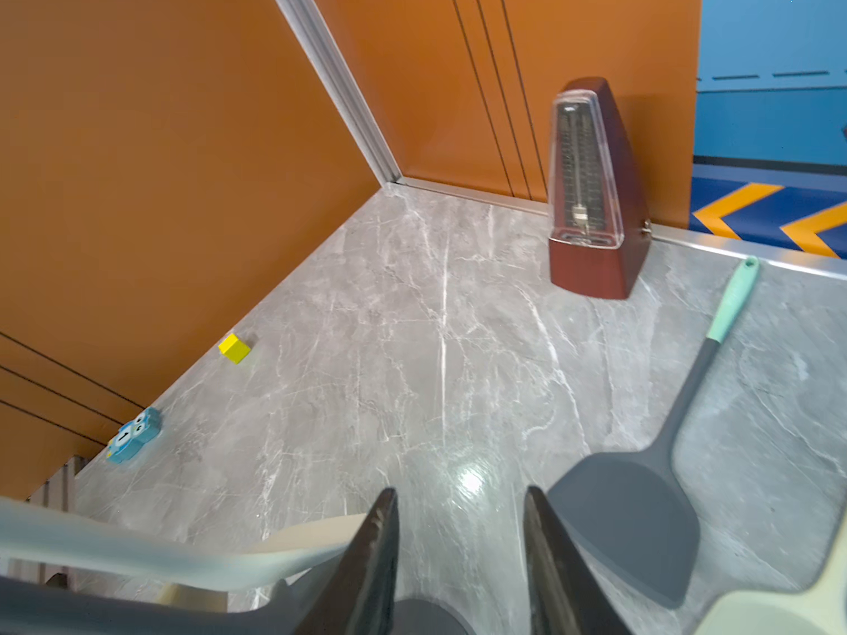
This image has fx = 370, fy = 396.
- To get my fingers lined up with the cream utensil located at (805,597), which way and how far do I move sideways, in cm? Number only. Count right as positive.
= 20.7
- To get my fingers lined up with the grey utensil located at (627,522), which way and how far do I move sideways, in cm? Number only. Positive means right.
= 11.6
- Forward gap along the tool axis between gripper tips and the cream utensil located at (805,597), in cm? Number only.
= 6.5
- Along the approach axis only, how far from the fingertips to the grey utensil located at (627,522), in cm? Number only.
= 10.7
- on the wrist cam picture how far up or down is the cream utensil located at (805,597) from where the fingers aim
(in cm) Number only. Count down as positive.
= 16.7
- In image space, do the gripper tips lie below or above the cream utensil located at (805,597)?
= above
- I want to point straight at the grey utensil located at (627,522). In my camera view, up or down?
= down
